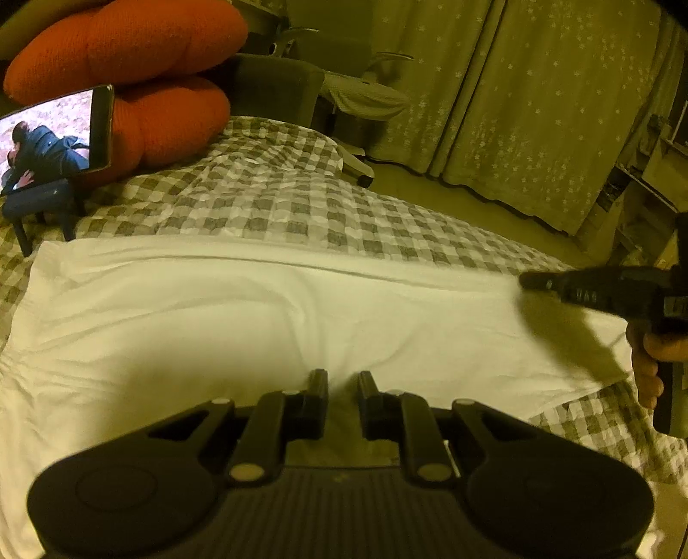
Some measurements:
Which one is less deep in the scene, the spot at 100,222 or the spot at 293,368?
spot at 293,368

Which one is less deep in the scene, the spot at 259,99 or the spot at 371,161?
spot at 259,99

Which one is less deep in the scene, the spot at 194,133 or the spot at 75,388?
spot at 75,388

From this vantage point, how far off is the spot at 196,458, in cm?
6.4

